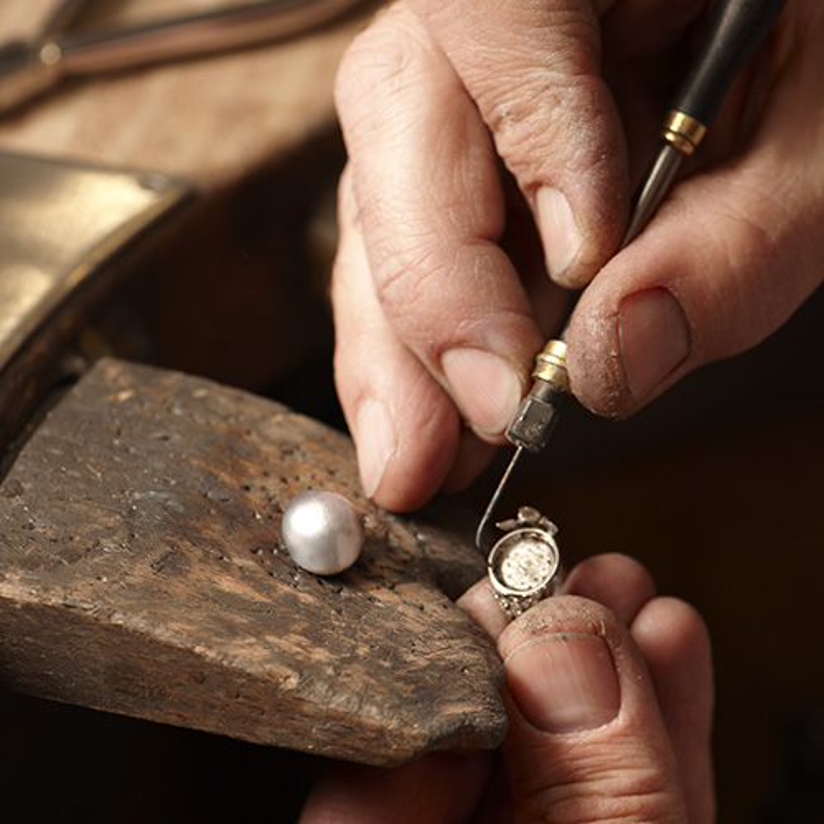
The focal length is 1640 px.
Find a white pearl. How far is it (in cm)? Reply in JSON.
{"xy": [322, 531], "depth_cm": 23.7}
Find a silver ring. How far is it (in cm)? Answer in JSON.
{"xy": [524, 562], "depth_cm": 25.7}
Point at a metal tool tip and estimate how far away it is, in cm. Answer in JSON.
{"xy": [493, 505], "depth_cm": 26.2}
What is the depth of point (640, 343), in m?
0.25
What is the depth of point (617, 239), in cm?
25.5
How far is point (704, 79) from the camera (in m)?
0.26
